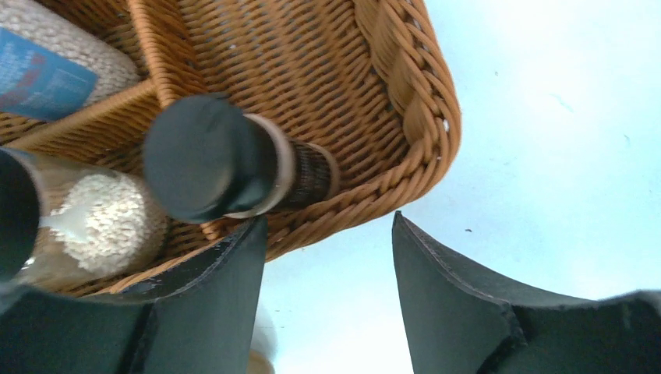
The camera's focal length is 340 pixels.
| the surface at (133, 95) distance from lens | 171 mm. |
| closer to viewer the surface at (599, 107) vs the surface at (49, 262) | The surface at (49, 262). |
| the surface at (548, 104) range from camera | 196 mm. |
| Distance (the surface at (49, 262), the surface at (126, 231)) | 43 mm. |
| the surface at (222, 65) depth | 217 mm. |
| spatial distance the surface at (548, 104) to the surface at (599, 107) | 27 mm. |
